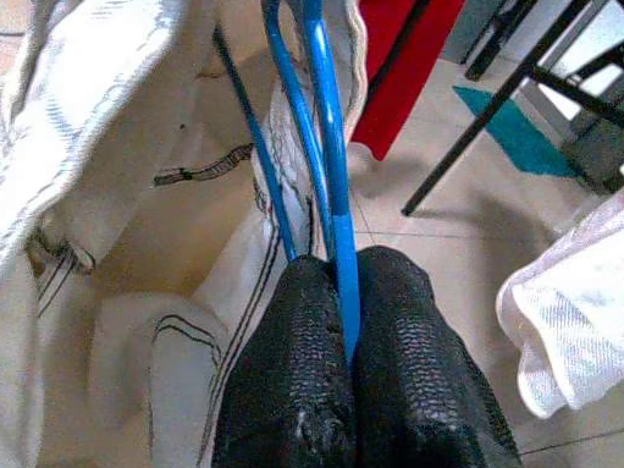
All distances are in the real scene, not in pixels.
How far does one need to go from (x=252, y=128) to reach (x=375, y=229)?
2.996 ft

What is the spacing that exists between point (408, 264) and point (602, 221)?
411 mm

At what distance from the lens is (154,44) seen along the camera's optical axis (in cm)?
9.9

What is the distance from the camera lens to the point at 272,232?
143mm

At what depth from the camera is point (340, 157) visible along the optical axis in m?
0.08

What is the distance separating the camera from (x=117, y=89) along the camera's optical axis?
0.10 meters

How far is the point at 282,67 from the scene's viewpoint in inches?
4.22

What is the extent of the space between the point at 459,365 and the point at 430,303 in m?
0.01

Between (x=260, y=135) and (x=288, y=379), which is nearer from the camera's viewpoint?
(x=288, y=379)

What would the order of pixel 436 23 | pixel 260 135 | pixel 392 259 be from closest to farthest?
1. pixel 392 259
2. pixel 260 135
3. pixel 436 23

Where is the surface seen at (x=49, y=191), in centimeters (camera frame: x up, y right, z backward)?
(0.8, -5.1, -9.5)

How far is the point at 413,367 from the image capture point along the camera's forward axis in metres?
0.06

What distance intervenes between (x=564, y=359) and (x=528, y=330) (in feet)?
0.12

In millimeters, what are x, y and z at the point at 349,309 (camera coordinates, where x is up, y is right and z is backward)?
(-11, 5, -74)

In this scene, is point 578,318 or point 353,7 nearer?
point 353,7

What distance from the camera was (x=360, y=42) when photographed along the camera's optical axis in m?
0.10

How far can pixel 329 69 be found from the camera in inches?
3.27

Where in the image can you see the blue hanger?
(321,159)
